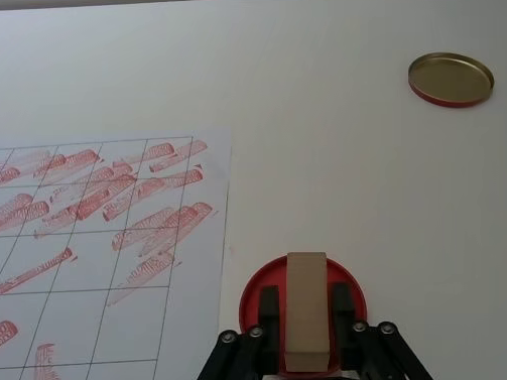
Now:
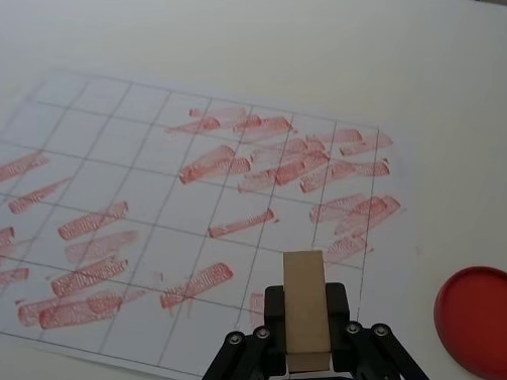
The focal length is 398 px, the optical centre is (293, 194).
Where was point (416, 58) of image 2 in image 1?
[232, 60]
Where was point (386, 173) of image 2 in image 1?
[199, 179]
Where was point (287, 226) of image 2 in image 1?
[86, 261]
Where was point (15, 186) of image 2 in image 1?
out of view
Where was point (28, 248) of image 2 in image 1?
out of view
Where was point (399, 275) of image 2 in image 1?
[209, 283]
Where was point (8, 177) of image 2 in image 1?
out of view
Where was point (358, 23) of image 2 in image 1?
[172, 41]
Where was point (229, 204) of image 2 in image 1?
[22, 253]
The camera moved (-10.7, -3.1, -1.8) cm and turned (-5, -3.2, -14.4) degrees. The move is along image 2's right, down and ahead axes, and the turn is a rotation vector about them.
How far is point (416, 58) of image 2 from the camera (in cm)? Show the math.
Match in image 1: (232, 60)
Lens distortion: small
With the camera's turn undone = (232, 60) rotated by (5, 3.2, 14.4) degrees = (293, 12)
Parallax in x = 293 - 416 = -123 px
Pixels from centre = 293 - 293 = 0 px
Depth = (focal length · move right - pixels from centre · move ahead) / parallax = (398 · (-10.7) - 0 · (-1.8)) / (-123) = (-4258.6 - 0) / (-123) = -4258.6 / (-123) = 34.6 cm
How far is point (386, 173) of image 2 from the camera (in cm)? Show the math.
Match in image 1: (199, 179)
Lens distortion: small
With the camera's turn undone = (199, 179) rotated by (5, 3.2, 14.4) degrees = (232, 125)
Parallax in x = 232 - 386 = -154 px
Pixels from centre = 232 - 293 = -61 px
Depth = (focal length · move right - pixels from centre · move ahead) / parallax = (398 · (-10.7) - (-61) · (-1.8)) / (-154) = (-4258.6 - 109.8) / (-154) = -4368.4 / (-154) = 28.4 cm
